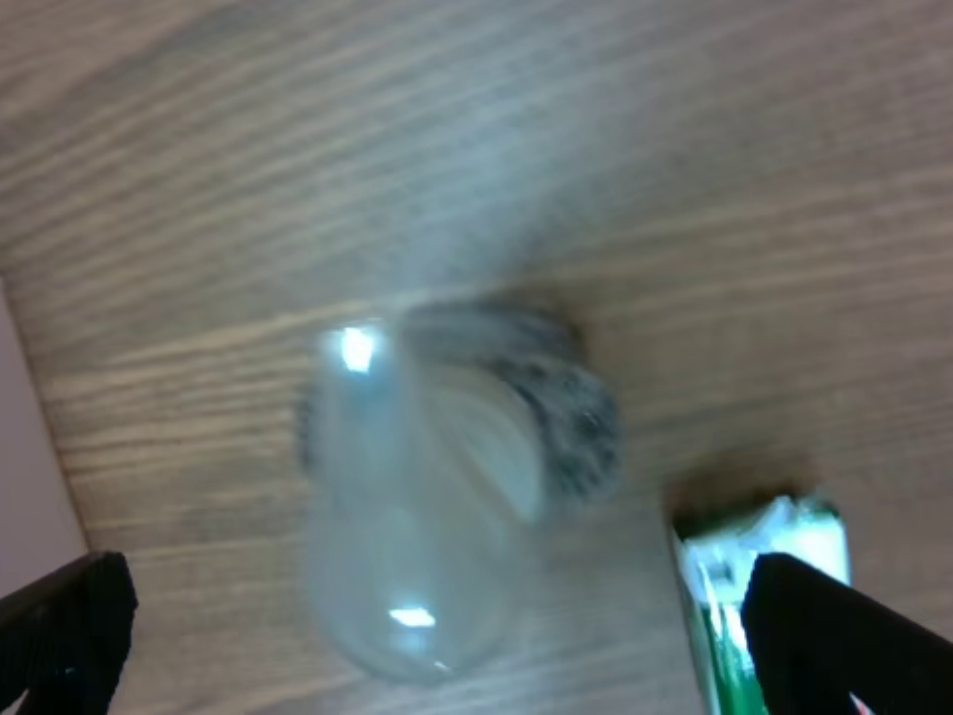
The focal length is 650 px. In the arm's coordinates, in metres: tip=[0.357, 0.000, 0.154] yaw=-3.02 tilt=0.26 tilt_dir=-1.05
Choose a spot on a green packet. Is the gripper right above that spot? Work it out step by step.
Green packet: pixel (789, 525)
Where the gripper would land: (473, 367)
Gap right in the image ≈ 0.113 m
Gap up in the image ≈ -0.047 m
Image right, in the arm's axes = (cos(yaw), sin(yaw)) = (cos(-3.02), sin(-3.02)) = (-0.993, -0.121)
Image up, in the arm's axes = (-sin(yaw), cos(yaw)) = (0.121, -0.993)
Move = gap right × image right + gap up × image up = 0.113 × (-0.993, -0.121) + (-0.047) × (0.121, -0.993) = (-0.118, 0.033) m
New position = tip + move = (0.357, 0.000) + (-0.118, 0.033) = (0.239, 0.033) m
Distance to move = √((-0.118)² + 0.033²) = 0.123 m
Lined up (within 0.02 m)? 0.123 ≥ 0.02, so no
